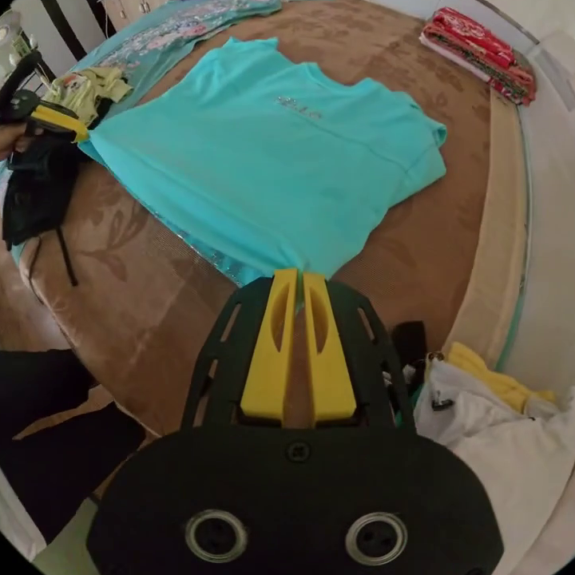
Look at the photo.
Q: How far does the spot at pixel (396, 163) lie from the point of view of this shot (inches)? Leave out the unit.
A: 13.3
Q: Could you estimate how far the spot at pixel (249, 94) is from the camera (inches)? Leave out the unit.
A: 14.3
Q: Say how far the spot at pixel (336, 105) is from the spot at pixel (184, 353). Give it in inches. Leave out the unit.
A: 21.1
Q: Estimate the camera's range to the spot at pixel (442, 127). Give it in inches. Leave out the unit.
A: 12.7
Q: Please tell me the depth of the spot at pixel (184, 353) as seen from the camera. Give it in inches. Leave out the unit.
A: 12.3
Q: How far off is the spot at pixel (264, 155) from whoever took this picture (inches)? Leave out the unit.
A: 13.3
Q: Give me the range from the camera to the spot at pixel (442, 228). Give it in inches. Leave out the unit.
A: 13.4
